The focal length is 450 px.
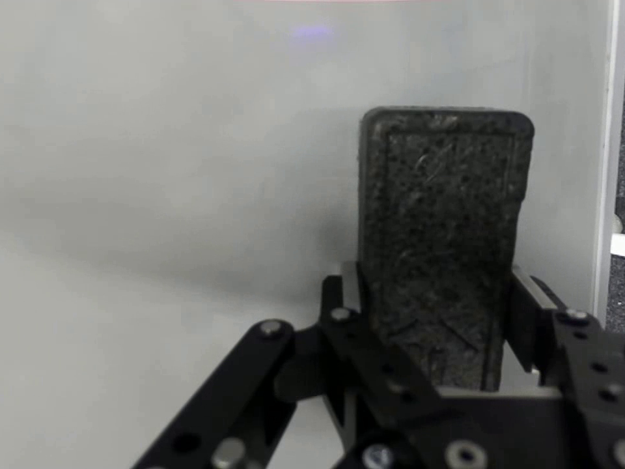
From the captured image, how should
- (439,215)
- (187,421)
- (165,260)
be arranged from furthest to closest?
(165,260) → (439,215) → (187,421)

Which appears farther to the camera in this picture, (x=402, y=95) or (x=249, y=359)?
(x=402, y=95)

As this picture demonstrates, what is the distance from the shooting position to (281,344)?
114mm

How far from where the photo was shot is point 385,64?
174 millimetres

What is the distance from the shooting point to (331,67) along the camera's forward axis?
0.553 ft

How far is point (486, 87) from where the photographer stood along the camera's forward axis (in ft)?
0.627

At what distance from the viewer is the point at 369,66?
0.566 feet

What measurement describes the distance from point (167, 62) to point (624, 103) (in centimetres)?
130.8

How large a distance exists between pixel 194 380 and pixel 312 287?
0.059m

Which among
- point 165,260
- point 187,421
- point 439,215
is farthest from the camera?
point 165,260

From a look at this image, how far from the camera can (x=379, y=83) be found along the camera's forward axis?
0.175 metres

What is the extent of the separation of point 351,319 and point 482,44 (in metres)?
0.138

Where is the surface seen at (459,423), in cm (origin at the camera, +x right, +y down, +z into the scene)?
(2.7, 3.4, 7.8)

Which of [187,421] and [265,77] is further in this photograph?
[265,77]

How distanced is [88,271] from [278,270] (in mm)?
67

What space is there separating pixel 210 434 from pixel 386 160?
86 mm

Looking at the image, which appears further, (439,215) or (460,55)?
(460,55)

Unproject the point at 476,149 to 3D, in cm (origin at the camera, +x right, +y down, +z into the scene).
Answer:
(5.0, -2.6, 13.2)

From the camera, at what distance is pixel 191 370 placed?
17.8 cm

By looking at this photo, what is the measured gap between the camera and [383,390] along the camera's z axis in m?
0.090

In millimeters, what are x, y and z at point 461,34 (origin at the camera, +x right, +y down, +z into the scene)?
(63, -84, 183)

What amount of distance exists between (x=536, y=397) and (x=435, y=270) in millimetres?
53

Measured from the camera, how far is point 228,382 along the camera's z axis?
10.2cm
